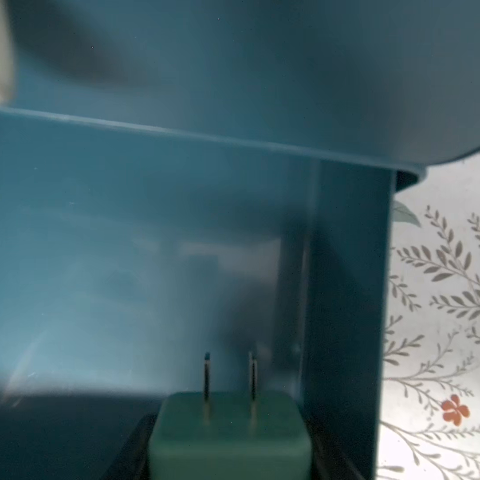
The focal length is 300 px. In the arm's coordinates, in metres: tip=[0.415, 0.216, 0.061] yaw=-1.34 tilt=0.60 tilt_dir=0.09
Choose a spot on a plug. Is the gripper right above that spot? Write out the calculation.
Plug: pixel (229, 460)
Going straight down, the gripper lands at: (237, 432)
Error right in the image ≈ -0.005 m
Error up in the image ≈ 0.006 m (measured parallel to the ground, though from here the point appears below the landing spot)
Image right, in the arm's axes = (cos(yaw), sin(yaw)) = (cos(-1.34), sin(-1.34)) = (0.229, -0.973)
Image up, in the arm's axes = (-sin(yaw), cos(yaw)) = (0.973, 0.229)
Move = error right * image right + error up * image up = -0.005 * (0.229, -0.973) + 0.006 * (0.973, 0.229) = (0.005, 0.006) m
New position = tip + move = (0.415, 0.216) + (0.005, 0.006) = (0.420, 0.222) m
Length of the move = sqrt(0.005^2 + 0.006^2) = 0.008 m
Lined up (within 0.02 m)? 0.008 < 0.02, so yes
